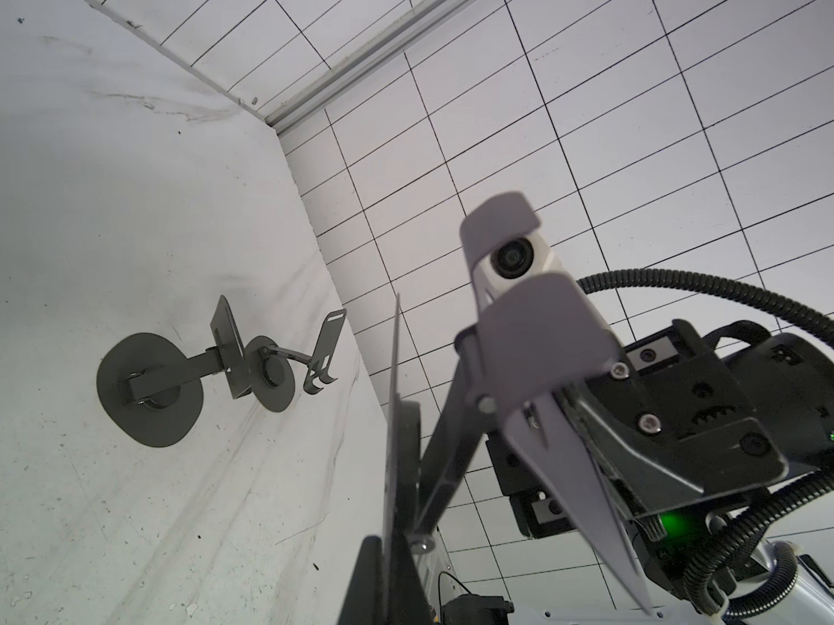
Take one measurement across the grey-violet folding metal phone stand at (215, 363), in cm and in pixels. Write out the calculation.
True size ~ 22.3 cm
Edges: (100, 399), (341, 326)
Apparent size = sqrt((341 - 100)**2 + (399 - 326)**2) = 252 px
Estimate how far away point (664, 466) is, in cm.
11.9
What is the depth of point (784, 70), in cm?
49.5
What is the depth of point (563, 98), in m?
0.574
